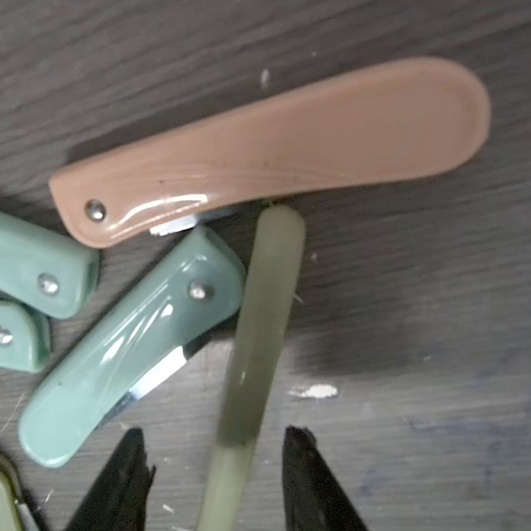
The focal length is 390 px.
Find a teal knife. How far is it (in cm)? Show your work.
Location: (144, 340)
Opposite edges: (99, 322), (160, 382)
Size in the image = sqrt((160 - 99)**2 + (382 - 322)**2) = 86 px
Actual size ~ 2.5 cm
Depth = focal length * actual size / size in the image = 390 * 2.5 / 86 = 11.3 cm
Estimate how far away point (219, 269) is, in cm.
10.3
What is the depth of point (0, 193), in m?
0.115
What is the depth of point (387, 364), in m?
0.105
